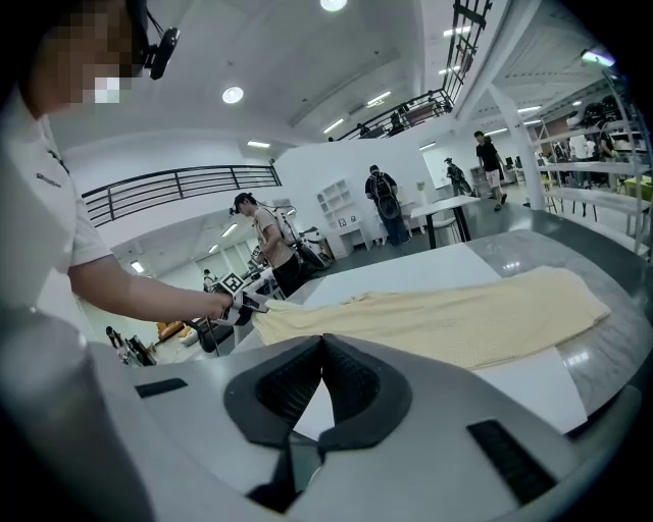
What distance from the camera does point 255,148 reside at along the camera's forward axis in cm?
574.2

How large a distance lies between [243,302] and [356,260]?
3148 mm

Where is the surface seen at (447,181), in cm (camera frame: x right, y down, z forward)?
(437.2, -263.5, 425.2)

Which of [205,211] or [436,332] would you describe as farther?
[205,211]

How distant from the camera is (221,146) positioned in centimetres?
352.3

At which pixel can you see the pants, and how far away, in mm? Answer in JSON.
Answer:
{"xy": [459, 316], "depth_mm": 253}

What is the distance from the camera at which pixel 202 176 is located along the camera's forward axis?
2.990m

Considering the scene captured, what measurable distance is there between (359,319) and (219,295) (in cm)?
41.5

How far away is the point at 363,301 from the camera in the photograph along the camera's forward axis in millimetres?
477

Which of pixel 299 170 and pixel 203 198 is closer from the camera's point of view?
pixel 203 198

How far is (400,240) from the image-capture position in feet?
9.871

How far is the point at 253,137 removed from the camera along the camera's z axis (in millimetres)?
4447

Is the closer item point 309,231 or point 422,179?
point 422,179

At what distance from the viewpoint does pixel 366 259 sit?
318.9cm

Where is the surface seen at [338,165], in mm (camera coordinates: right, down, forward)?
(391, -2370, 3665)

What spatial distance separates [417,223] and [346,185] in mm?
1989

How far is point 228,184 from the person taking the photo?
11.487ft

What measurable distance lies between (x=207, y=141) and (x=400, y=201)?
17.979 ft
